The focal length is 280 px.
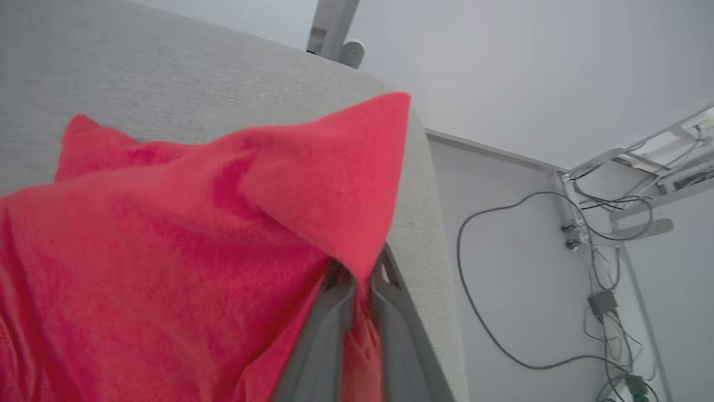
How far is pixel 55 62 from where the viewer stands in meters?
0.210

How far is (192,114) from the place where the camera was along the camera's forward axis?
9.45 inches

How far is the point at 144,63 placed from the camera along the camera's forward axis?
9.60 inches

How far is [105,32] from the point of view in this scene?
24.4cm

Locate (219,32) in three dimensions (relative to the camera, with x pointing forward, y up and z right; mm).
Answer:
(303, 191, -155)

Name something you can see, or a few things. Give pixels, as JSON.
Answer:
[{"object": "garment", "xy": [167, 239]}, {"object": "metal rack", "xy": [642, 167]}]

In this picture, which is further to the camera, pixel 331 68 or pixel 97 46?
pixel 331 68

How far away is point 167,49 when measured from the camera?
0.263 m

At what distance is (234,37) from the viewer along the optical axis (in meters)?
0.309

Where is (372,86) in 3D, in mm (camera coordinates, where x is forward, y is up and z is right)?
(379, 159, 22)

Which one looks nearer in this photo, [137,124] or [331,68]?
[137,124]

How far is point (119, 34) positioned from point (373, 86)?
28.2 centimetres

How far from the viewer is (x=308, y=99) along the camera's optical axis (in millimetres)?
313

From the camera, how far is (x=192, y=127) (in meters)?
0.234

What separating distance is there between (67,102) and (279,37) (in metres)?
0.351

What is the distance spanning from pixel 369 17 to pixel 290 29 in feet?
0.529

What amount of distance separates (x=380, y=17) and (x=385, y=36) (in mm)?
43
